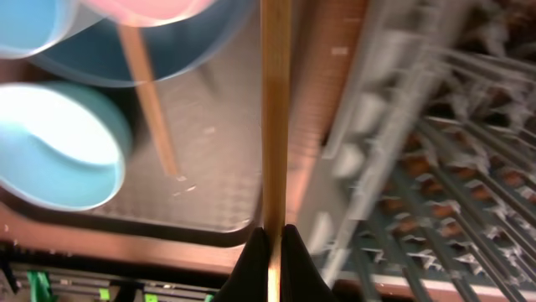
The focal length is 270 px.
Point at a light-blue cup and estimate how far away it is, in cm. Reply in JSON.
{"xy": [65, 135], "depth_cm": 26.5}
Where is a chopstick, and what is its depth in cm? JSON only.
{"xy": [131, 37], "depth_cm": 21.3}
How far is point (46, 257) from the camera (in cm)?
36.3
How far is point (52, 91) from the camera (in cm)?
20.3
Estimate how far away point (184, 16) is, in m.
0.134
